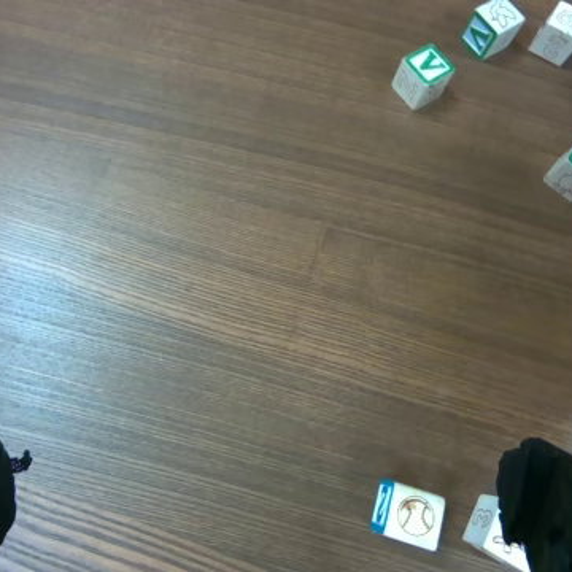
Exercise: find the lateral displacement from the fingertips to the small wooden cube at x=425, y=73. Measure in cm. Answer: 11.9 right
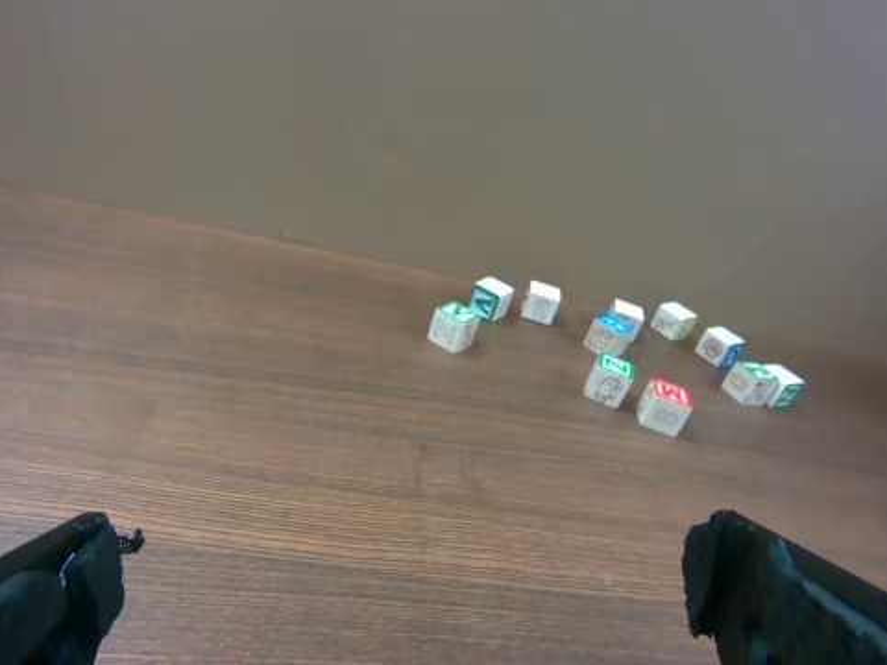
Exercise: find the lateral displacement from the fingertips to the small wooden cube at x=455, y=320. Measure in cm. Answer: 3.4 right
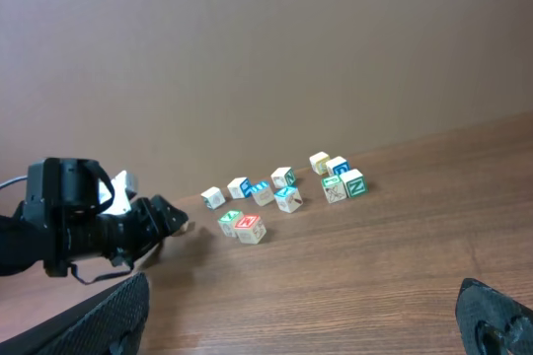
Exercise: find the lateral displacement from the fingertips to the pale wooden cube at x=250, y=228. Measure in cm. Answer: 7.7 left
